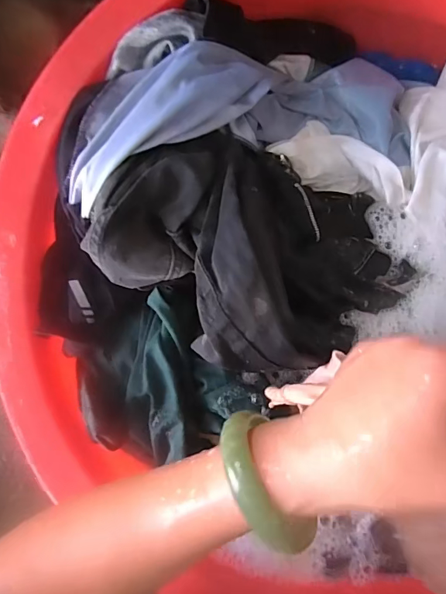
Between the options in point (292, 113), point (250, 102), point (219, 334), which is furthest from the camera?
point (292, 113)

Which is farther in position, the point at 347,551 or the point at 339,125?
the point at 339,125

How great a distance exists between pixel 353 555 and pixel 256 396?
0.611 feet

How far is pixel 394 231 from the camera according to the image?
16.74 inches

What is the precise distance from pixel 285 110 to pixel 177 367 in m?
0.277

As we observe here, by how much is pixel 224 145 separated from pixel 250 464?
0.283 m

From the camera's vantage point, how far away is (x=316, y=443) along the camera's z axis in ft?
0.603

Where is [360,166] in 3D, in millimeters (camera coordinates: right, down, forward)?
(148, -140, 439)

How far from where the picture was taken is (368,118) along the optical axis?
17.02 inches

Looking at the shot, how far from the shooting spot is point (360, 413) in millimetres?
174

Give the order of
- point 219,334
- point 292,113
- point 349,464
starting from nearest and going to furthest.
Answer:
point 349,464, point 219,334, point 292,113

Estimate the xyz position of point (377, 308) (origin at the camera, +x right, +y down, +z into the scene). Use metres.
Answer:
(0.154, 0.011, 0.404)

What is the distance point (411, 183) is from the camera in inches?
17.04

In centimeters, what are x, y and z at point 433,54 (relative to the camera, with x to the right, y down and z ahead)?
(23.7, -27.2, 45.3)

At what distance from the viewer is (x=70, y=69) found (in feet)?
1.319

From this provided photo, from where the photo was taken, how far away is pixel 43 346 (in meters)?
0.394

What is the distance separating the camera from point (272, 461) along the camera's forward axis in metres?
0.190

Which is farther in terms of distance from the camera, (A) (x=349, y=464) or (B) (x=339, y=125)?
(B) (x=339, y=125)

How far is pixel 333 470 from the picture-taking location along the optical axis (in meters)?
0.175

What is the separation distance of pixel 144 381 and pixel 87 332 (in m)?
0.070

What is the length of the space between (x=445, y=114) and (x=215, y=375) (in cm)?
37.6

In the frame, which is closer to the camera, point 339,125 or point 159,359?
point 159,359

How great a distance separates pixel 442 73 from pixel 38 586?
0.570 m
